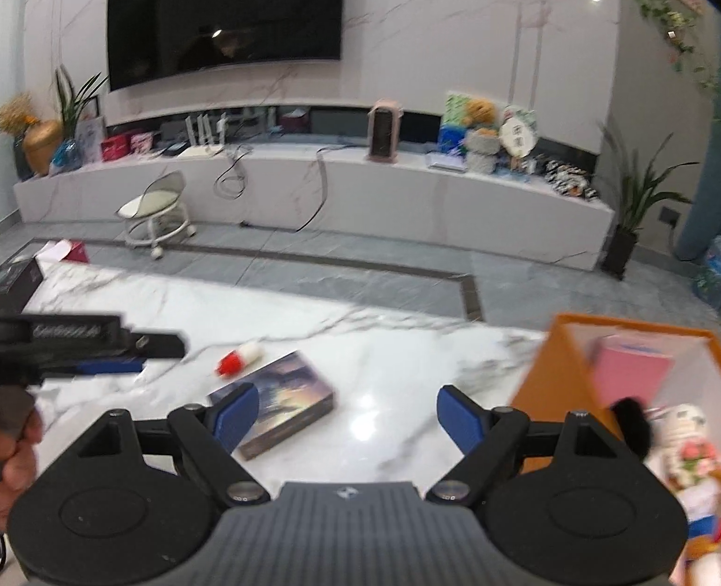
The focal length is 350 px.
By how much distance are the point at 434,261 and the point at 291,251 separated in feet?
1.76

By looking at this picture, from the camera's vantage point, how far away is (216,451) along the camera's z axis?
0.07 meters

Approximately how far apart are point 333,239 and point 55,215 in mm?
1804

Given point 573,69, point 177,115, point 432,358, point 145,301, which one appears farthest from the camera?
point 177,115

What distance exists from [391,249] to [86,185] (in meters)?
1.63

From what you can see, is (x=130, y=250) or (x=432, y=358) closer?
(x=432, y=358)

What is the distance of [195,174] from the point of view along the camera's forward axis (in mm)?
1321

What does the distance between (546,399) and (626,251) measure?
1539 millimetres

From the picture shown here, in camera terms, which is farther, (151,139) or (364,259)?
(151,139)

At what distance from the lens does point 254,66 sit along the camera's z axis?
1.27 meters

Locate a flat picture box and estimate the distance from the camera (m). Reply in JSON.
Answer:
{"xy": [286, 394], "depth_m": 0.257}

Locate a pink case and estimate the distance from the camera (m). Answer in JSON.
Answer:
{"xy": [629, 373], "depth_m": 0.202}

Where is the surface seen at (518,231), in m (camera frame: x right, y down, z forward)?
(0.637, -0.252, 1.301)

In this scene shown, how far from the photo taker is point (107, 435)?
2.70 inches

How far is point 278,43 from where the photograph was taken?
3.664 ft

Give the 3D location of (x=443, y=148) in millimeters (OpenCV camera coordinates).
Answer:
(358, -623, 1392)

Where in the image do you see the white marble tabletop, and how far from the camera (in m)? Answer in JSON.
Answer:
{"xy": [393, 366], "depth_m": 0.321}

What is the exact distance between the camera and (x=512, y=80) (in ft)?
3.85

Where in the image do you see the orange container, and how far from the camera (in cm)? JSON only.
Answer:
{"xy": [540, 380], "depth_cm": 21.7}

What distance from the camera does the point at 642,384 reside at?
20.1 cm

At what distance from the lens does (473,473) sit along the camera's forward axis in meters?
0.06

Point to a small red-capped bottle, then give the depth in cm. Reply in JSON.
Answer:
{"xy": [239, 359], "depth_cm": 29.6}
